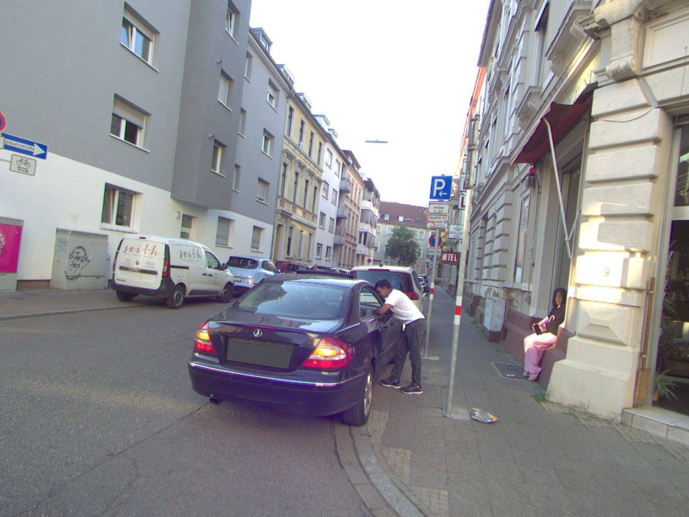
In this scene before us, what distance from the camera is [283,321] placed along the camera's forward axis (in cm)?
397

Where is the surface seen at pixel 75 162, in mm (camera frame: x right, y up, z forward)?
(-7409, 2530, 11545)

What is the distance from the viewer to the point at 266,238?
25.6 meters

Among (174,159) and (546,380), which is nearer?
(546,380)

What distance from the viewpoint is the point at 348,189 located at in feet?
146

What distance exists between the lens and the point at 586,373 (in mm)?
5173

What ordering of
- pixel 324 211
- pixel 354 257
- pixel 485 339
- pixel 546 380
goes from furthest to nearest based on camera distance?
pixel 354 257 → pixel 324 211 → pixel 485 339 → pixel 546 380

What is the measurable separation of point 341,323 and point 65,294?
9703 millimetres

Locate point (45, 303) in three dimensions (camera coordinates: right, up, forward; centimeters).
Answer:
(-675, -98, 935)

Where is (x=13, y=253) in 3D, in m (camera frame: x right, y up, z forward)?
(-7.65, 0.12, 9.58)

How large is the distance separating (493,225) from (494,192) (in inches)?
42.0

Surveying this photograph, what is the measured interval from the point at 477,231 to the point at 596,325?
16035 mm

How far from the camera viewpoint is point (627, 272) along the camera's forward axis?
5.03m

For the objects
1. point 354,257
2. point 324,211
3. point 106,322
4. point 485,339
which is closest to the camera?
point 106,322

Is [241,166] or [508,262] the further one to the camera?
[241,166]

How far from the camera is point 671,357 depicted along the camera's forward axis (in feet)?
27.8

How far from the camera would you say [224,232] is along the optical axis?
20.9m

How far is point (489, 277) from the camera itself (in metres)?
14.0

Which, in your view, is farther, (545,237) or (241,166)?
(241,166)

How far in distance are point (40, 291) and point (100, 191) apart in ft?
11.4

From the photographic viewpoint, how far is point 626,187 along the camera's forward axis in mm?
5112

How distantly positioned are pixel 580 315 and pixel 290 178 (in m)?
25.3

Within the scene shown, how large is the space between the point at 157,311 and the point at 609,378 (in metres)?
9.35
